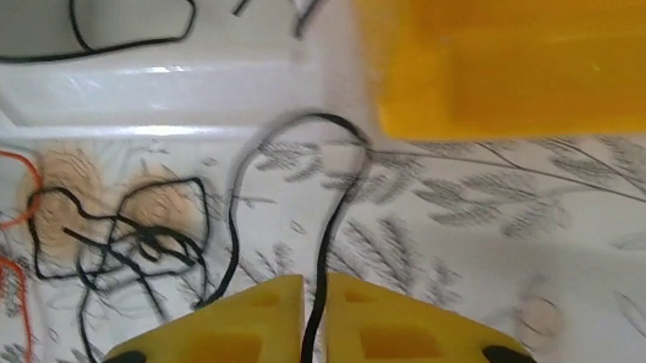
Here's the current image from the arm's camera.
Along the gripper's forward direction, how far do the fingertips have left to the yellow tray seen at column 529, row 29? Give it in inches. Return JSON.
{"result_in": 0.5}
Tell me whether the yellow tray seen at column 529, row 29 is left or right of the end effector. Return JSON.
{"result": "right"}
